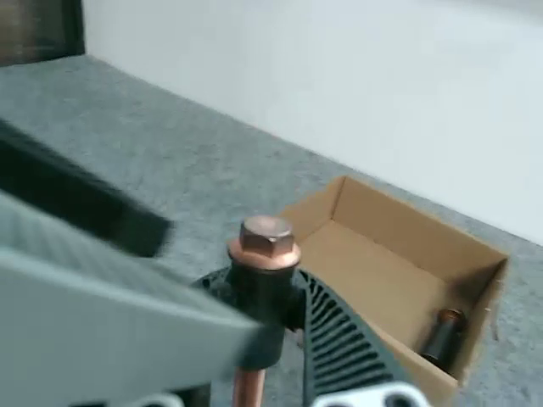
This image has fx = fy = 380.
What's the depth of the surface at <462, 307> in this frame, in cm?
Depth: 30.7 centimetres.
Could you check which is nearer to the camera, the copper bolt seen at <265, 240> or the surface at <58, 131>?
Going with the copper bolt seen at <265, 240>.
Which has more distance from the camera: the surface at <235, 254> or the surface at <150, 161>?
Looks like the surface at <150, 161>.
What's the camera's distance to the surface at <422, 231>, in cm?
About 32.8 centimetres from the camera.
